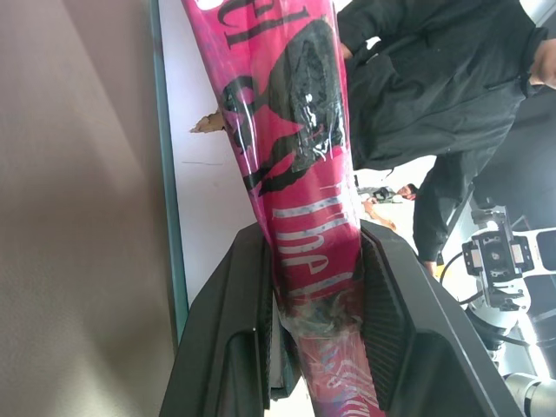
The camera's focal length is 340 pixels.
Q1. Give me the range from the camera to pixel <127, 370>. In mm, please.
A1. 97

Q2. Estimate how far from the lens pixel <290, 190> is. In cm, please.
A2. 6.8

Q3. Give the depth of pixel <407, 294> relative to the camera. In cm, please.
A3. 6.3

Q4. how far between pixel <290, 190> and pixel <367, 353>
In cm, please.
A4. 4.3

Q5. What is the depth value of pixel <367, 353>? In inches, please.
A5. 3.1

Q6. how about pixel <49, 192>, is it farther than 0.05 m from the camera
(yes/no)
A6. Yes.

